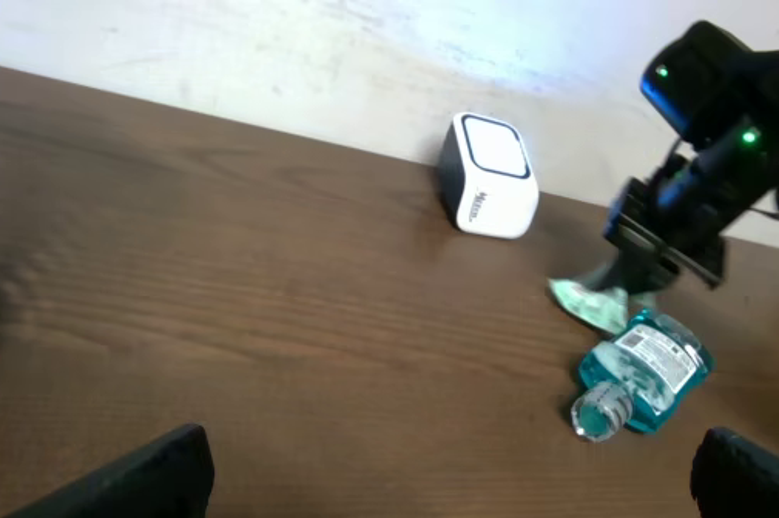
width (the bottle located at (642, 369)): 6.8 centimeters
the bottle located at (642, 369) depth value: 36.5 centimeters
